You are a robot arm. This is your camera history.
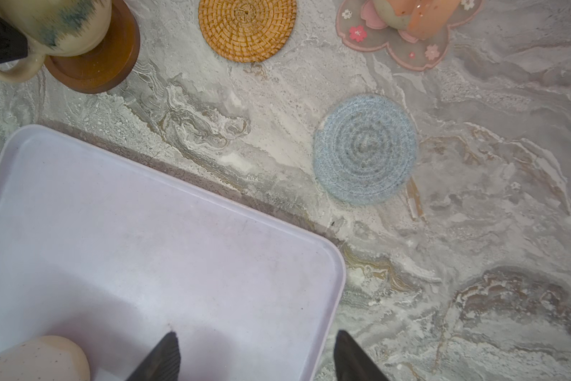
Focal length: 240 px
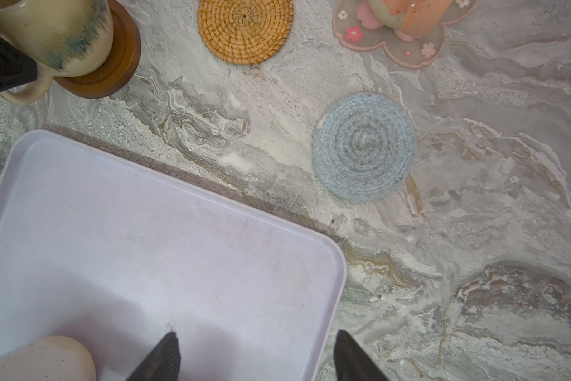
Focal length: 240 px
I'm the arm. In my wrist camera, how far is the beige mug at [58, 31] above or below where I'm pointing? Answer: 12.1 centimetres up.
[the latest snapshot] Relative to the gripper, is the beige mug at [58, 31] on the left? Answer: yes
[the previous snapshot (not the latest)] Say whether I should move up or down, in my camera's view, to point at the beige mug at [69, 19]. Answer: Go up to aim at the beige mug at [69, 19].
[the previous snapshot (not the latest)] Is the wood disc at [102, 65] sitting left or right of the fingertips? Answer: left
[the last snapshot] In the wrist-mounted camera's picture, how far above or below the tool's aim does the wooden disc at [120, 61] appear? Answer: The wooden disc at [120, 61] is 10.5 centimetres up.
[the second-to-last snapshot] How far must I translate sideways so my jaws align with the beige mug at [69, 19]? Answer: For the beige mug at [69, 19]: 15.1 centimetres left.
